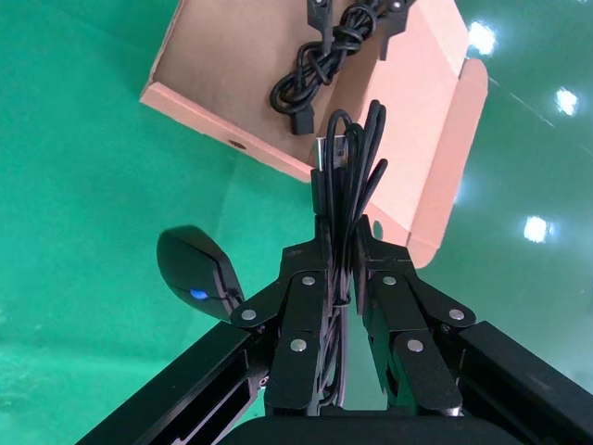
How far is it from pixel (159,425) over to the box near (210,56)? 35.8 cm.
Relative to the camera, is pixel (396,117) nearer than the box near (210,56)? No.
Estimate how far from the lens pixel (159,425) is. 7.2 cm.
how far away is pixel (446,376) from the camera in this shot 7.7 cm.
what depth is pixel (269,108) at 40.3 cm.
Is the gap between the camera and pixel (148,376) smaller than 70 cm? Yes.
